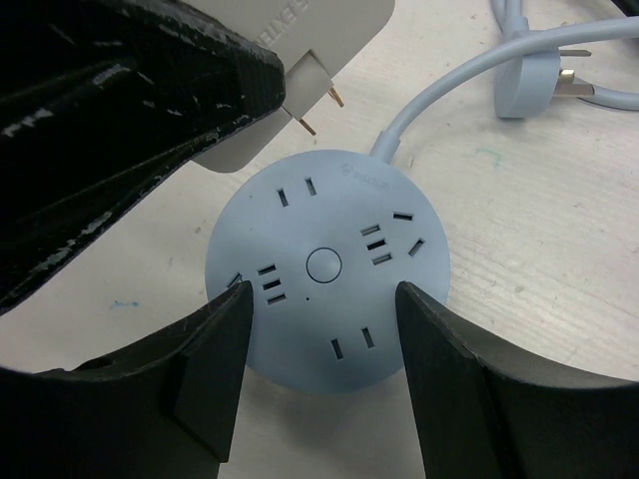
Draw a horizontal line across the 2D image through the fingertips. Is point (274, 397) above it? No.
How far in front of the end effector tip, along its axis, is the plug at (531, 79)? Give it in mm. Estimated 73mm.
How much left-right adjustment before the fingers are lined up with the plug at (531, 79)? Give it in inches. Best guess: 3.3in right.
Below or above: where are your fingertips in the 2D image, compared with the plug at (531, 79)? The fingertips appear below the plug at (531, 79) in the 2D image.
